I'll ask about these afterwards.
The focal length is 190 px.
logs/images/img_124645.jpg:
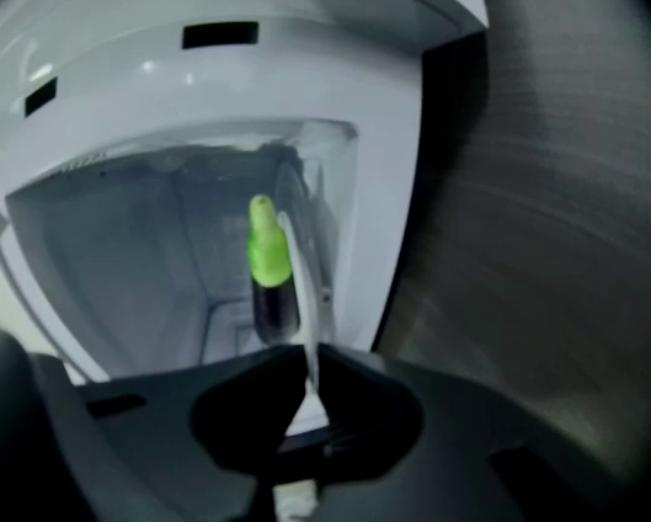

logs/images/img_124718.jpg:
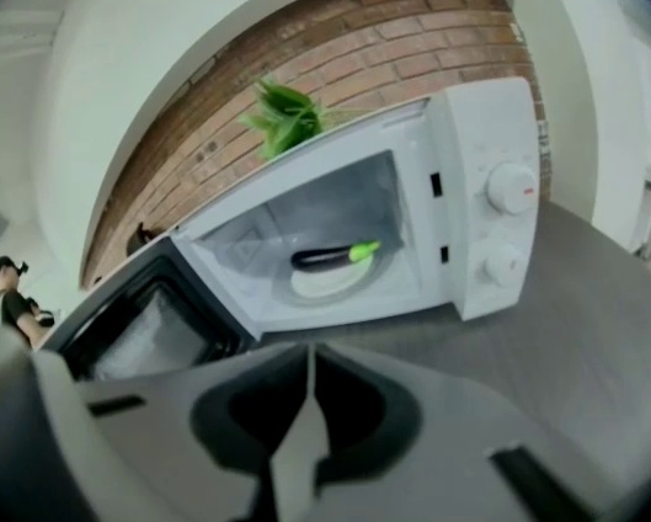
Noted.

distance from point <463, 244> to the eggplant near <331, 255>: 20.7 centimetres
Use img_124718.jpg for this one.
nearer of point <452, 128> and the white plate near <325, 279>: point <452, 128>
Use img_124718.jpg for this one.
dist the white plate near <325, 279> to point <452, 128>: 27.5 centimetres
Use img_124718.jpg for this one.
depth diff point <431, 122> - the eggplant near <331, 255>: -20.5 centimetres
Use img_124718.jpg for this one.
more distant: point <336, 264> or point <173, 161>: point <173, 161>
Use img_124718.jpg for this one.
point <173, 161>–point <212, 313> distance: 66.1 centimetres
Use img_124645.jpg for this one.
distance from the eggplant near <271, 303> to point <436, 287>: 10.4 centimetres
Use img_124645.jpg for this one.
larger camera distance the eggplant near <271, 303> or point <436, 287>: the eggplant near <271, 303>
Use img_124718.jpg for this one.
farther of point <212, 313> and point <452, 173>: point <212, 313>
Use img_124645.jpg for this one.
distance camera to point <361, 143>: 6.6 centimetres
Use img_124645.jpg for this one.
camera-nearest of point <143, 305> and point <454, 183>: point <454, 183>
